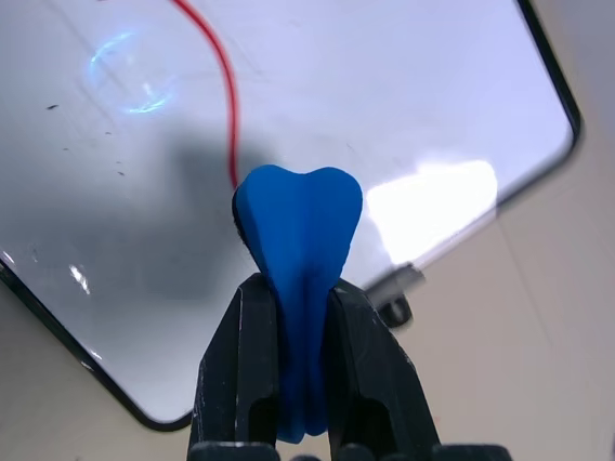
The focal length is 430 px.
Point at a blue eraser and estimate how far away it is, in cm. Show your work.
Location: (297, 233)
Endpoints: (288, 438), (298, 173)
Size in the image = √((298 − 288)² + (438 − 173)²) = 265 px
Physical size ≈ 6.7 cm
Depth = focal length × physical size ÷ size in the image = 430 × 6.7 ÷ 265 = 10.9 cm
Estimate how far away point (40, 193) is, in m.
0.15
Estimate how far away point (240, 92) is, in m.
0.15
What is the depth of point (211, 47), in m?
0.14
